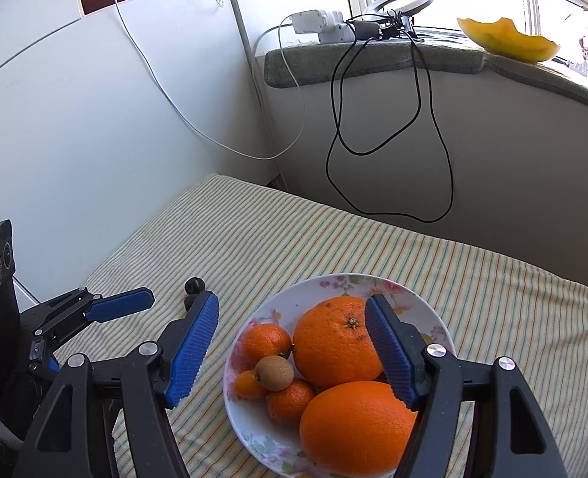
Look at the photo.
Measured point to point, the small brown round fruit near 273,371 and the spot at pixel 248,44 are 58.5 cm apart.
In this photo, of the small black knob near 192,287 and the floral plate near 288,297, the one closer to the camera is the floral plate.
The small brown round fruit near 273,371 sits 15.3 cm from the camera.
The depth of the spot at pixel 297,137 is 54.1 cm.
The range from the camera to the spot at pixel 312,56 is 39.0 cm.
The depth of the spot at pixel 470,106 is 28.9 cm.
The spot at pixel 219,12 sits 36.7 cm from the camera.
